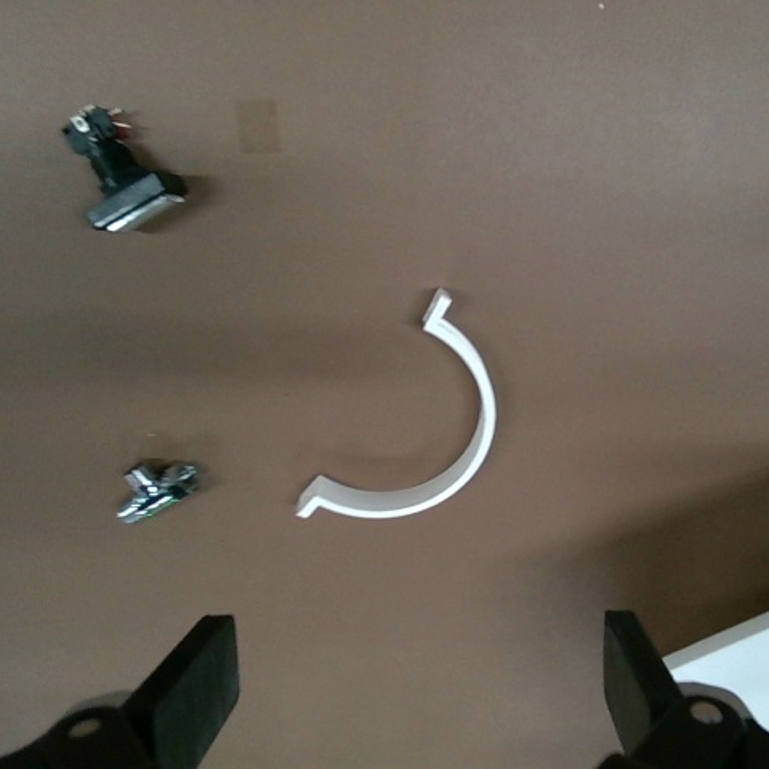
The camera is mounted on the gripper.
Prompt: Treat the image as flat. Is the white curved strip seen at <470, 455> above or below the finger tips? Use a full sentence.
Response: In the image, the white curved strip seen at <470, 455> is above the finger tips.

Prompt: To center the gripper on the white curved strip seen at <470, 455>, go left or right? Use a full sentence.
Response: From the hand's current position, the white curved strip seen at <470, 455> is to the right.

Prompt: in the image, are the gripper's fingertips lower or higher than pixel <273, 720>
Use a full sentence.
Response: The gripper's fingertips are higher in the image.

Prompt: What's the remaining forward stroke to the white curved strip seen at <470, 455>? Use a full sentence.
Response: The approach-axis offset between the TCP and the white curved strip seen at <470, 455> is 297 millimeters.

